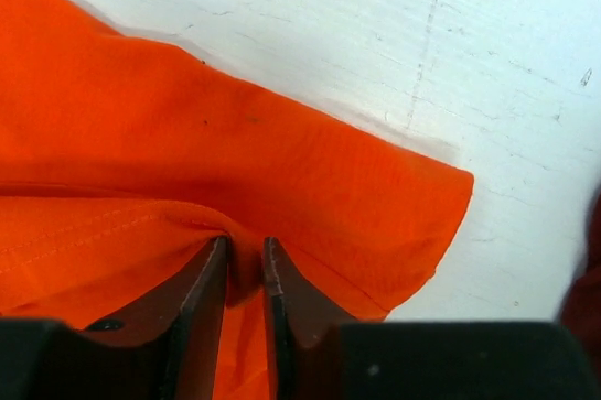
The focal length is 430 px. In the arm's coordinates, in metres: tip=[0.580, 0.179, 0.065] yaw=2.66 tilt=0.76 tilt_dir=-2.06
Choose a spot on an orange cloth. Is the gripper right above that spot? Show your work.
Orange cloth: pixel (82, 153)
Where the gripper would land: (247, 232)
Gap right in the image ≈ -0.067 m
Gap up in the image ≈ 0.031 m
Image right, in the arm's axes = (cos(yaw), sin(yaw)) = (cos(2.66), sin(2.66)) = (-0.886, 0.463)
Image up, in the arm's axes = (-sin(yaw), cos(yaw)) = (-0.463, -0.886)
Move = gap right · image right + gap up · image up = -0.067 · (-0.886, 0.463) + 0.031 · (-0.463, -0.886) = (0.045, -0.058) m
New position = tip + move = (0.580, 0.179) + (0.045, -0.058) = (0.625, 0.121) m
Length of the move = √(0.045² + (-0.058)²) = 0.073 m
Lined up (within 0.02 m)? 0.073 ≥ 0.02, so no
